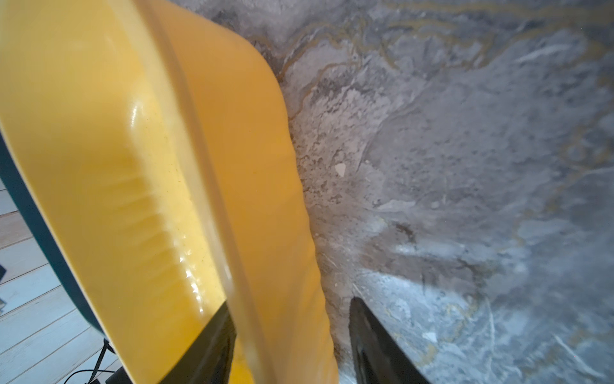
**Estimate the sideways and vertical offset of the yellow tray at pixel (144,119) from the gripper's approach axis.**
105 millimetres left / 63 millimetres up

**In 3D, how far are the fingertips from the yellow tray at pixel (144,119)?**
~150 millimetres

